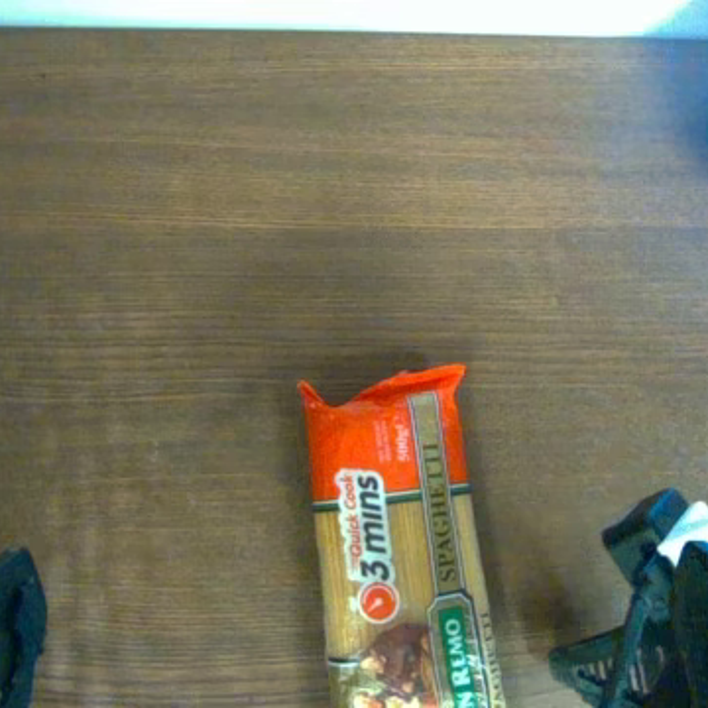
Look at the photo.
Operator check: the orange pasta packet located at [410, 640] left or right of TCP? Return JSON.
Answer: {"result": "right"}
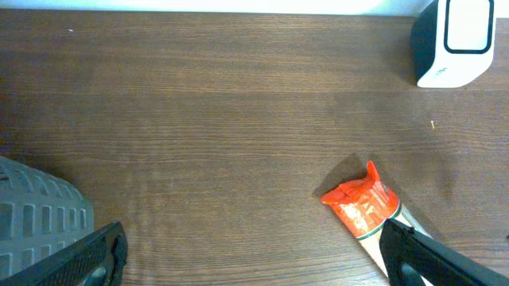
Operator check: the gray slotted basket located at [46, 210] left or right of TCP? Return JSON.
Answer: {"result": "left"}
